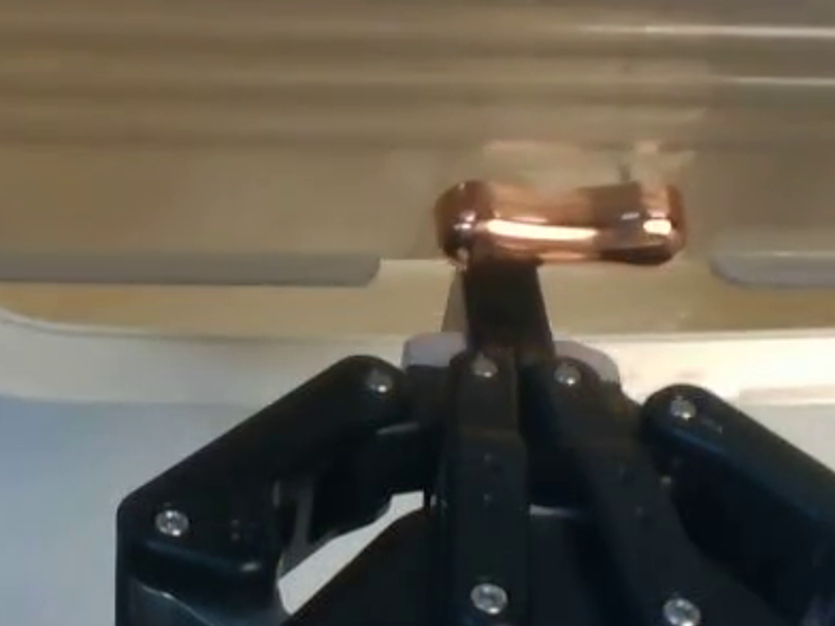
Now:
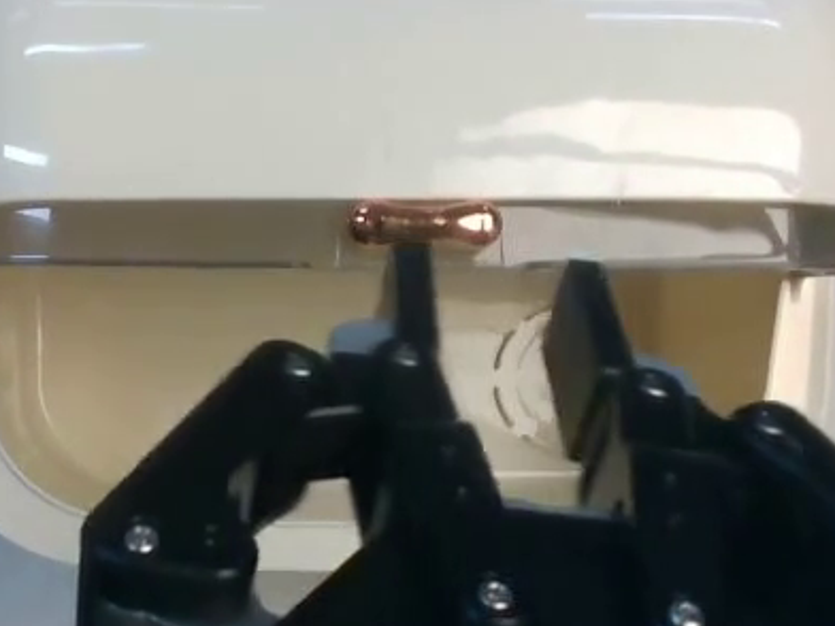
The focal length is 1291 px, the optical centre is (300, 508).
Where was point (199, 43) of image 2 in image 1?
out of view
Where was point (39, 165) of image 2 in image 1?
out of view
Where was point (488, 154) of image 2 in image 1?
out of view
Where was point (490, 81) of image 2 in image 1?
out of view
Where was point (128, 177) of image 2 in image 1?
out of view
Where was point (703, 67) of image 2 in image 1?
out of view
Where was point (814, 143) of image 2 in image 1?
out of view
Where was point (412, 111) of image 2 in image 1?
out of view
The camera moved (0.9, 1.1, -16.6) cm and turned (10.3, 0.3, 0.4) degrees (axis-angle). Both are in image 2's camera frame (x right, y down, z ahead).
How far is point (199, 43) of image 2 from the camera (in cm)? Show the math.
Same point in image 1: out of view, so can't triangulate
Estimated depth ≈ 38.0 cm
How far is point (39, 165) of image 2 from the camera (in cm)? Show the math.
Same point in image 1: out of view, so can't triangulate
Estimated depth ≈ 37.6 cm
